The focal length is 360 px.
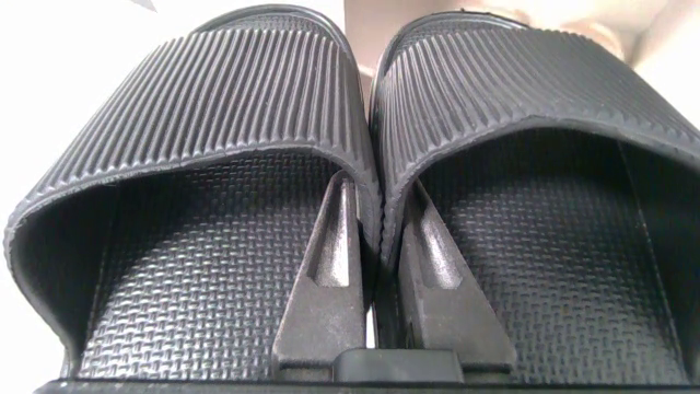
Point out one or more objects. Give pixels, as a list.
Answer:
- black slippers [263,142]

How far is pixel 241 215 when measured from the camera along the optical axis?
0.148m
